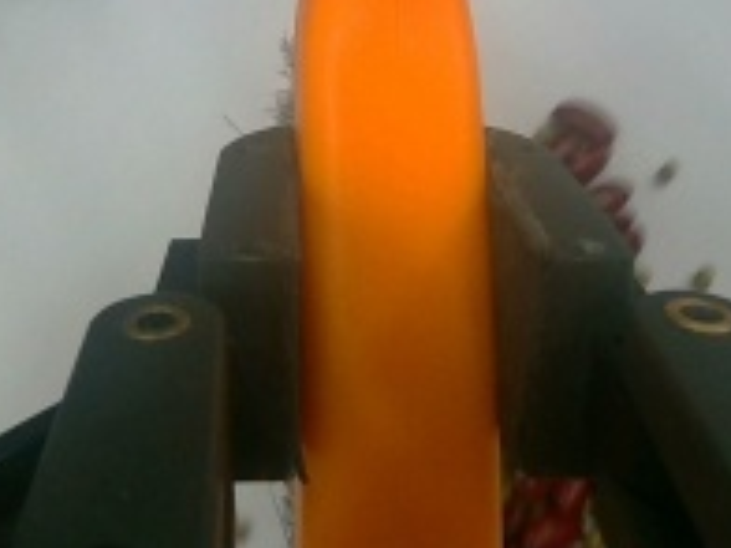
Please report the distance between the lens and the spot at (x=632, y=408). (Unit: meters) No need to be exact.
I'd say 0.08 m.
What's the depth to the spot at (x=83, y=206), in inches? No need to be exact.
It's about 9 in away.
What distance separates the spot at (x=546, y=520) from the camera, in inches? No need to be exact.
That's 7 in.
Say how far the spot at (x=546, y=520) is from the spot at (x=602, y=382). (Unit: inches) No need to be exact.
About 4 in apart.
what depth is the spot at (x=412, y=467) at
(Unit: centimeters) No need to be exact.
About 9 cm.
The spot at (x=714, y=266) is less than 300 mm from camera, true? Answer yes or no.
Yes.
